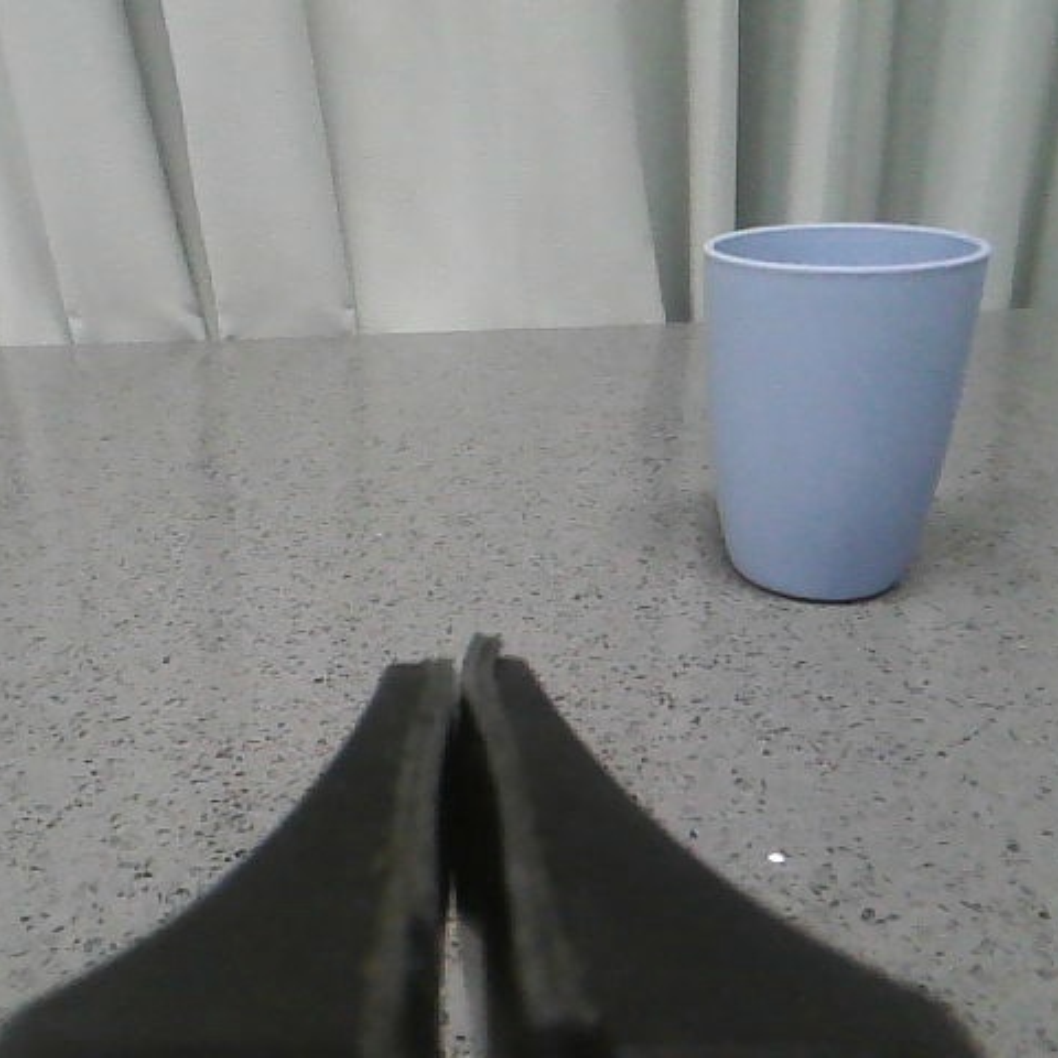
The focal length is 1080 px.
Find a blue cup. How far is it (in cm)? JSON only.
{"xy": [840, 325], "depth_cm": 28.9}
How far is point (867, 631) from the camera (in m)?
0.315
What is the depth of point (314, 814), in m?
0.085
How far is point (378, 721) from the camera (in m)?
0.104
